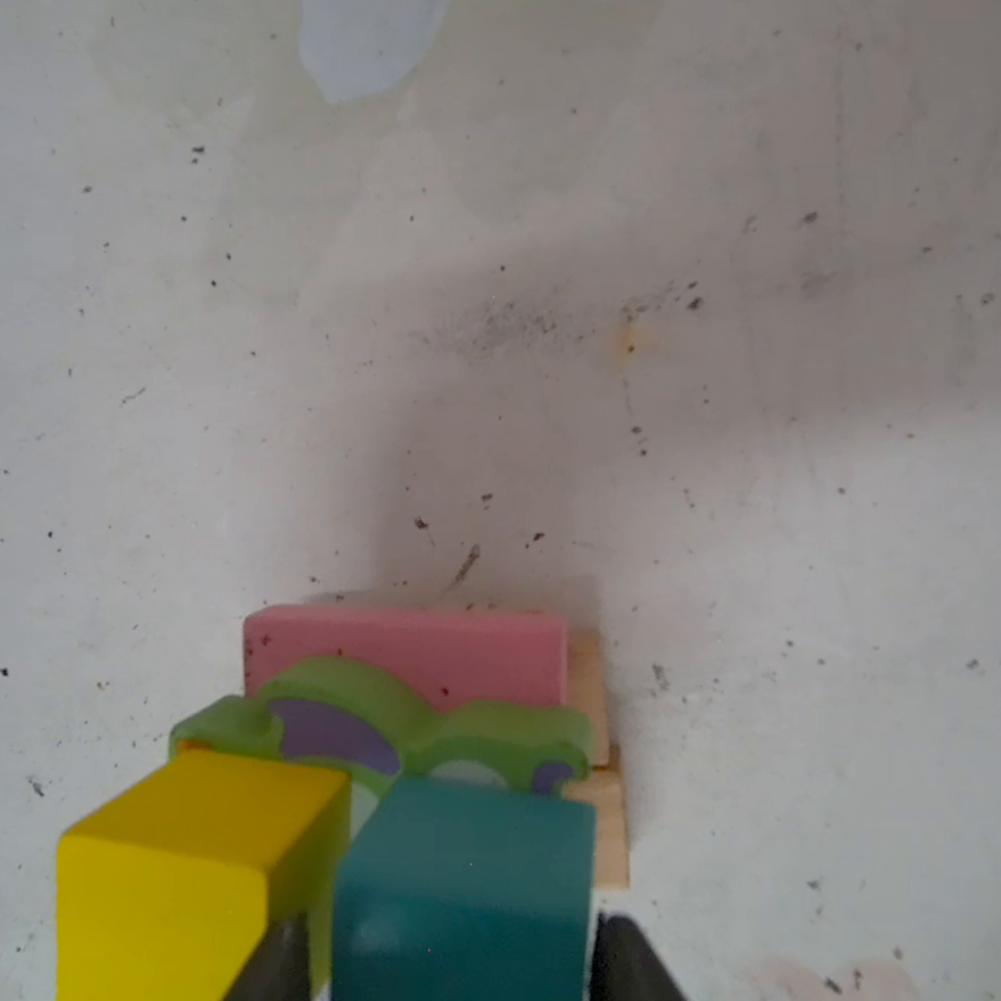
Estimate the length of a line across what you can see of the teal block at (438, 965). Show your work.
Physical size ~ 2.9 cm
Opposite edges: (332, 957), (586, 978)
Size in the image = sqrt((586 - 332)**2 + (978 - 957)**2) = 255 px
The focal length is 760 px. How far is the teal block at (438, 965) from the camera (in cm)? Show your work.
Depth = focal length * physical size / size in the image = 760 * 2.9 / 255 = 8.6 cm
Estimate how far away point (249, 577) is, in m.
0.19
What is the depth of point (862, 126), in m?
0.15
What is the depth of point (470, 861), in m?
0.09
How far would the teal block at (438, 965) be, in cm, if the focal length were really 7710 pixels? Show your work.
Depth = focal length * physical size / size in the image = 7710 * 2.9 / 255 = 87.7 cm
